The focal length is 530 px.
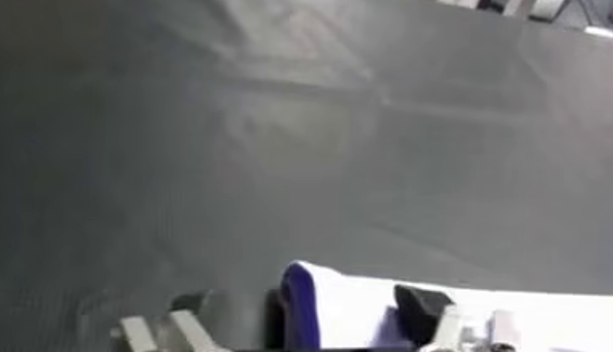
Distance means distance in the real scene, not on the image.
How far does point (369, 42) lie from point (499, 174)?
0.158 metres

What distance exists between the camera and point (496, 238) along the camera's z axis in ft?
0.997

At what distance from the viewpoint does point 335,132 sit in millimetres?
338

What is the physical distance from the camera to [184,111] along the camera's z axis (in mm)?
316

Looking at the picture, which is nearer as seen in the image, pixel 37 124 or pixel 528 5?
pixel 37 124

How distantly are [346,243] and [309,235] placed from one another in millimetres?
20

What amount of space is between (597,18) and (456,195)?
334.8cm

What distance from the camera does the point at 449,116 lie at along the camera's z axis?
15.17 inches

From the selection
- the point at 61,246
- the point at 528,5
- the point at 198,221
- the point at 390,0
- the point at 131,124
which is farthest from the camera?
the point at 528,5

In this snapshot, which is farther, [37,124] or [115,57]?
[115,57]

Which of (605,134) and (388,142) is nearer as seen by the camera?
(388,142)

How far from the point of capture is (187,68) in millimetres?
349

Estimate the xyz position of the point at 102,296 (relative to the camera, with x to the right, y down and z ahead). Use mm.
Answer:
(-85, 50, 216)

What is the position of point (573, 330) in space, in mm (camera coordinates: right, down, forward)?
(127, 74, 255)

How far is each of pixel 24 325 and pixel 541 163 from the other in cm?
32.9

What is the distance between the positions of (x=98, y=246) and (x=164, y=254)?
0.029m

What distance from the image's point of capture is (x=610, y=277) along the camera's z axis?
304 mm

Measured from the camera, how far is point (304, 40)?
411mm

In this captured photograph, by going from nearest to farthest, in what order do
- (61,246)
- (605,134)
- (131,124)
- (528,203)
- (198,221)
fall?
(61,246) → (198,221) → (131,124) → (528,203) → (605,134)

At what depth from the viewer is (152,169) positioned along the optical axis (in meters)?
0.275

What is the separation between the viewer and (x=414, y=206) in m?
0.305

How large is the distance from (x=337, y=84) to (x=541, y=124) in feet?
0.537

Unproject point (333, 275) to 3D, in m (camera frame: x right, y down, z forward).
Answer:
(0.013, 0.047, 0.250)
